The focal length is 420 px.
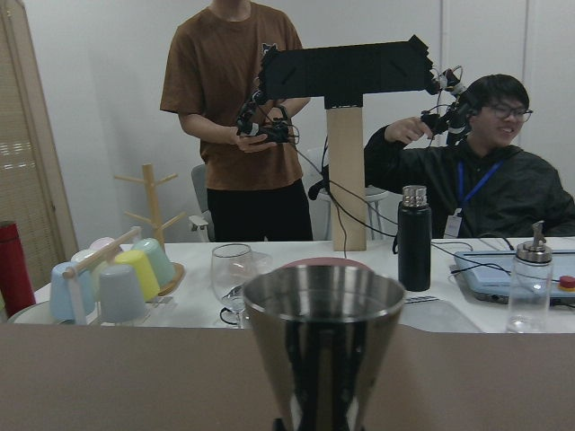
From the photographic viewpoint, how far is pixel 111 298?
0.689m

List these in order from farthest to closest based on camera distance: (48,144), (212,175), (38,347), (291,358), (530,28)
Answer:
(530,28)
(48,144)
(212,175)
(38,347)
(291,358)

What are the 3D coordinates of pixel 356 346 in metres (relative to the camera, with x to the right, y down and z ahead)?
(0.019, 0.035, 0.114)

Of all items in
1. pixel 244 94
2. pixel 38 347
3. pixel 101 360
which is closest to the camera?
pixel 101 360

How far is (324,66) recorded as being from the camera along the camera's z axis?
3.463ft

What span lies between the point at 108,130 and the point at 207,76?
137.5cm

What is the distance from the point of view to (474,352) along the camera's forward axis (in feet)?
1.679

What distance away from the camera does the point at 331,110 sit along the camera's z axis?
1.090 meters

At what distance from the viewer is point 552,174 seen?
146.0cm

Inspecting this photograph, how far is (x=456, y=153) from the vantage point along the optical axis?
5.001 ft

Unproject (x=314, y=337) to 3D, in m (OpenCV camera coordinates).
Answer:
(0.007, 0.032, 0.113)

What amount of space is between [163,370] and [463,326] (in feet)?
1.590

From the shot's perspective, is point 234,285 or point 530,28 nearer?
point 234,285

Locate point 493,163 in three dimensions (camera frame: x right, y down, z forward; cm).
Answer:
(72.4, -19.1, 146.9)

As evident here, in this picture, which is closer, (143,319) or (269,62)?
(143,319)

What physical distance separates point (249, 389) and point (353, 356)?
1.308ft

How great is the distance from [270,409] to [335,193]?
0.755 meters

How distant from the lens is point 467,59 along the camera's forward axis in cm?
224.2

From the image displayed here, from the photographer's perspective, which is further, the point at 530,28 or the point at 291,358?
the point at 530,28

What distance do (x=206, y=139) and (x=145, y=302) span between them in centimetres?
77.4

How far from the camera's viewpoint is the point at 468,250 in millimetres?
1129

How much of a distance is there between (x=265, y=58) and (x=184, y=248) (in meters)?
0.609

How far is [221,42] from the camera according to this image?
138.2 cm
